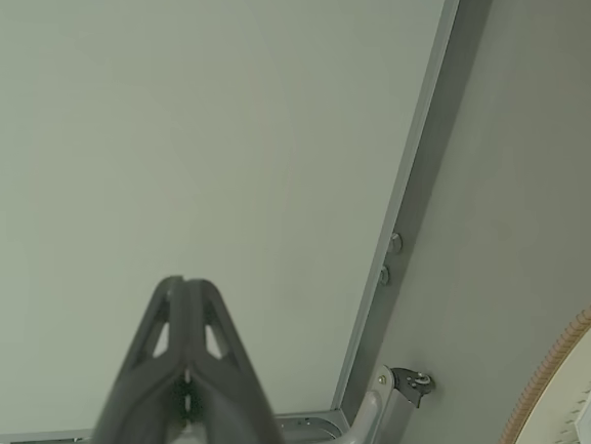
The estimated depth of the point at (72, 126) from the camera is 62.4 cm.
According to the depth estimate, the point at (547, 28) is 66.3 cm from the camera.
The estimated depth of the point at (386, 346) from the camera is 99.6 cm.
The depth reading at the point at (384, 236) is 85.9 cm.
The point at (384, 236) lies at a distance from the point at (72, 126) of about 51.0 cm.
